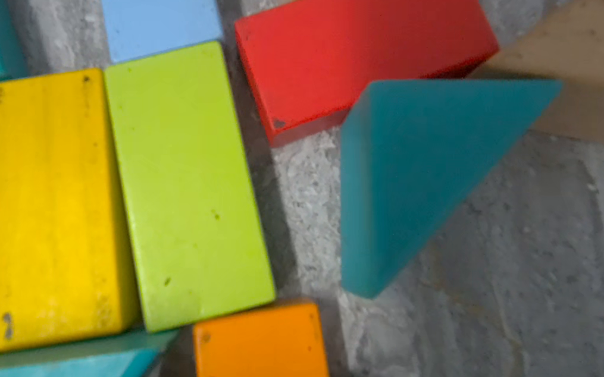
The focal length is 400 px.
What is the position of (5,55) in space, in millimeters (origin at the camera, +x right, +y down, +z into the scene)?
(-70, -29, 86)

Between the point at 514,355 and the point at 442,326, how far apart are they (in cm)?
1.8

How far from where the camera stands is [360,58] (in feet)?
0.30

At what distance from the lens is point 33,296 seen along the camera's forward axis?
7.6 centimetres

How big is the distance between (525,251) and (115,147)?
10.0 centimetres

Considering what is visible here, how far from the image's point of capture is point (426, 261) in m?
0.10

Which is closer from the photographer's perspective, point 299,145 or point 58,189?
point 58,189

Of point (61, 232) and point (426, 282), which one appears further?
point (426, 282)

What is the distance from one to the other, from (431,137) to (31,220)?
8.2cm

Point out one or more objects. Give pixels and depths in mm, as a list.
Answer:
- green blocks [191, 182]: 84 mm
- orange block [259, 363]: 78 mm

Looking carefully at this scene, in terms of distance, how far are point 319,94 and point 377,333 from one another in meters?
0.05

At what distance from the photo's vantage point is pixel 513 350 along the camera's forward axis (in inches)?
3.99

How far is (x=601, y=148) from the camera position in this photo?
4.38 inches

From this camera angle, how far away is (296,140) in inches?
3.92

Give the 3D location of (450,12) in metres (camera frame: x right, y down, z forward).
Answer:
(0.034, -0.038, 0.096)

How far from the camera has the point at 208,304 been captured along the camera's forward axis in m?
0.08

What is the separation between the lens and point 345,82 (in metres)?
0.09
